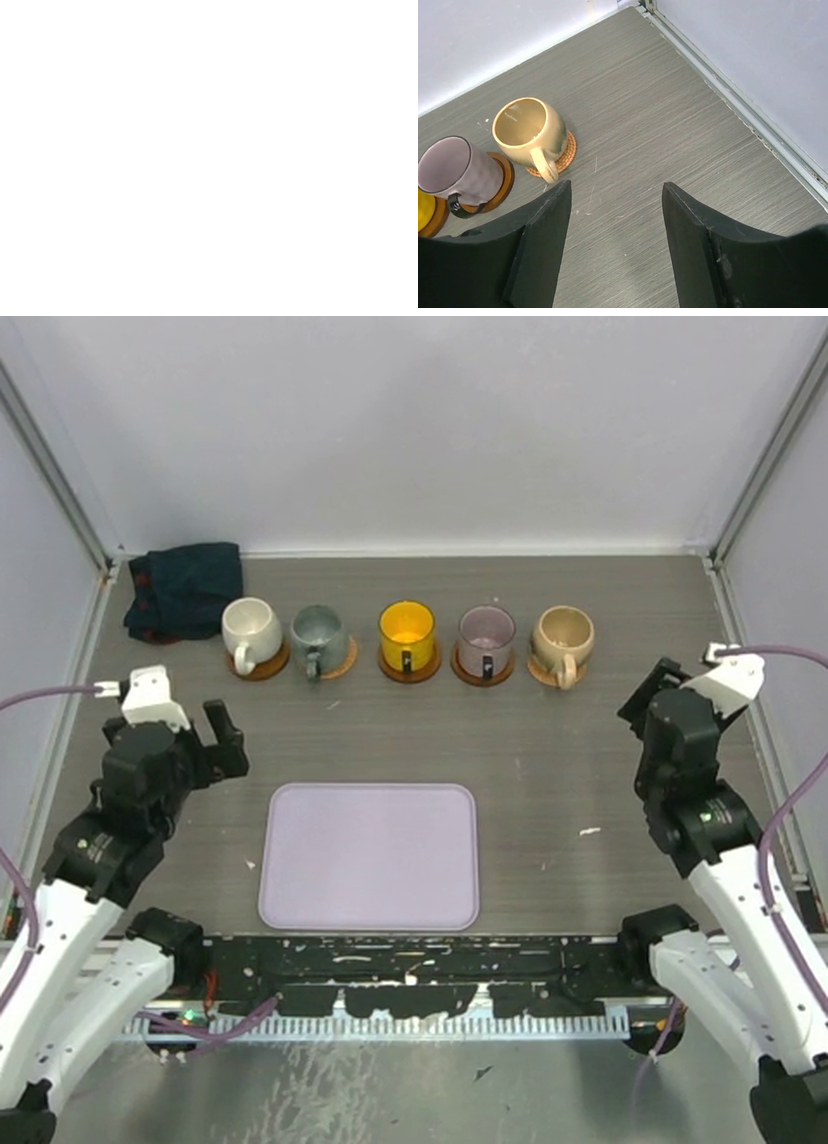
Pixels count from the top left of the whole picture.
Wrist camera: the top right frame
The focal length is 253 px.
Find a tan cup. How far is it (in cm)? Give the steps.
Location: (527, 128)
Edges: (498, 113), (562, 153)
Apparent span = √((562 - 498)² + (153 - 113)²) = 75 px
Actual span ≈ 11.0 cm
Distance from the camera = focal length × actual span / apparent span = 253 × 11.0 / 75 = 37.1 cm
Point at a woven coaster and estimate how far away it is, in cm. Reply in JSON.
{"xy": [567, 151], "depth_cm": 41.6}
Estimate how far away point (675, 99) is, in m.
0.436
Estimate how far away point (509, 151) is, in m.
0.346
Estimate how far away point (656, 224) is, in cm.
35.4
